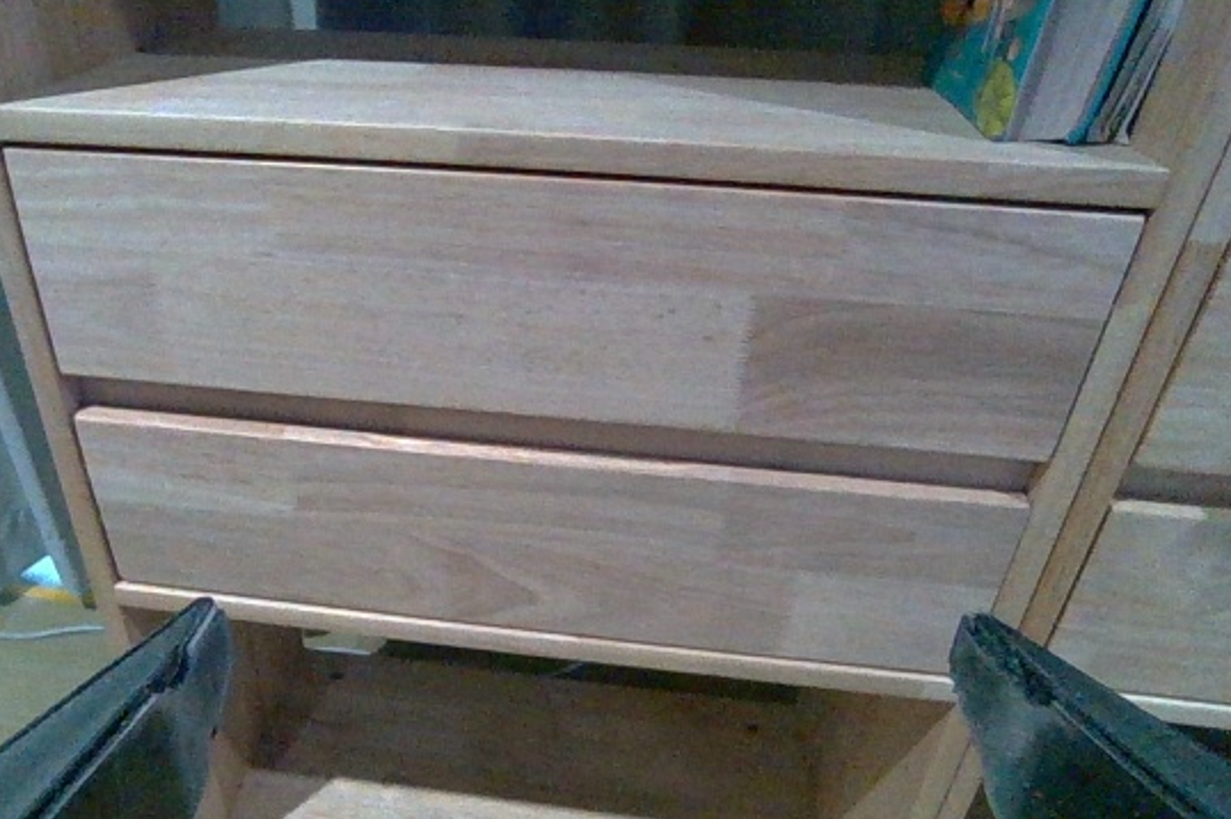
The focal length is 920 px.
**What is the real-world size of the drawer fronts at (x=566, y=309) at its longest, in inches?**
I'd say 21.1 in.

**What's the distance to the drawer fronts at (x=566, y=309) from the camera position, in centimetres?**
The depth is 45.5 cm.

